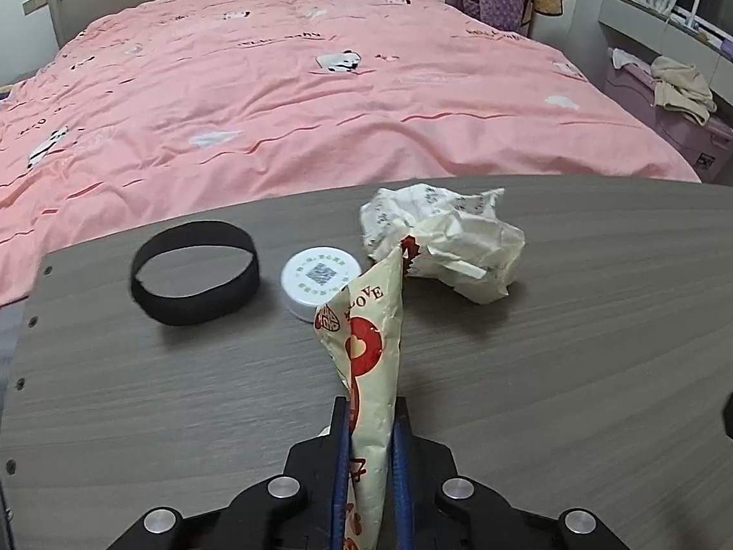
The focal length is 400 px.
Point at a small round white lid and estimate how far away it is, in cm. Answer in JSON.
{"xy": [320, 282], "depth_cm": 18.2}
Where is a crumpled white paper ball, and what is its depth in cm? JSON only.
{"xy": [449, 240], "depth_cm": 16.1}
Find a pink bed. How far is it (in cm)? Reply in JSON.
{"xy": [269, 77], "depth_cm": 56.5}
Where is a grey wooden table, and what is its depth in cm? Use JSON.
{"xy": [590, 334], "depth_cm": 18.6}
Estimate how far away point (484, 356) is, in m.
0.177
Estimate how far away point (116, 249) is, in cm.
20.9
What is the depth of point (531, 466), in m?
0.147
